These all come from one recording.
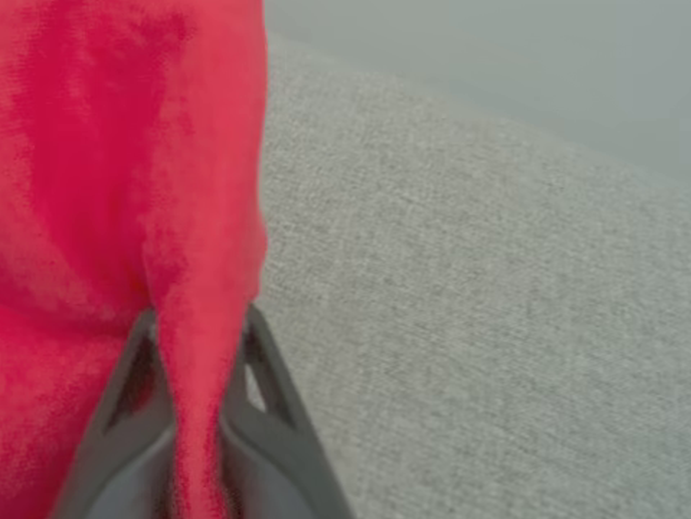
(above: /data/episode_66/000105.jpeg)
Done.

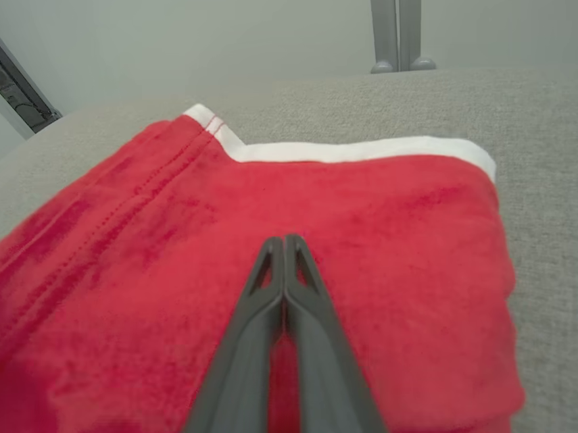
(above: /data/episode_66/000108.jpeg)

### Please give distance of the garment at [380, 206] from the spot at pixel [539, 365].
7 centimetres.

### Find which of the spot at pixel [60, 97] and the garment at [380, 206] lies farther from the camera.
The spot at pixel [60, 97].

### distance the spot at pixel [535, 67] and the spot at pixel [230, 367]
30 centimetres.

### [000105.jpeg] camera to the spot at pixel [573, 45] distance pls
60 centimetres.

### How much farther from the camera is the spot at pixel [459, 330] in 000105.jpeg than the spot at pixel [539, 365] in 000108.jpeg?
10 centimetres.

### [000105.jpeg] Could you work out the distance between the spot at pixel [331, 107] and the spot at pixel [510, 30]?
37 centimetres.

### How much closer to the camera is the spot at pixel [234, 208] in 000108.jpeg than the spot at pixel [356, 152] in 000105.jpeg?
12 centimetres.

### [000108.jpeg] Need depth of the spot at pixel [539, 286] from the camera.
12 centimetres.

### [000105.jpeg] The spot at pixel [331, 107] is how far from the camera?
27 centimetres.

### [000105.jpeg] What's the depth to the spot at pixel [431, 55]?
62 centimetres.

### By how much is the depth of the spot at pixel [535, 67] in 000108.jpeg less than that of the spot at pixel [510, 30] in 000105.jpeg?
35 centimetres.

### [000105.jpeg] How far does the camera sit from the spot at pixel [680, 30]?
57 centimetres.

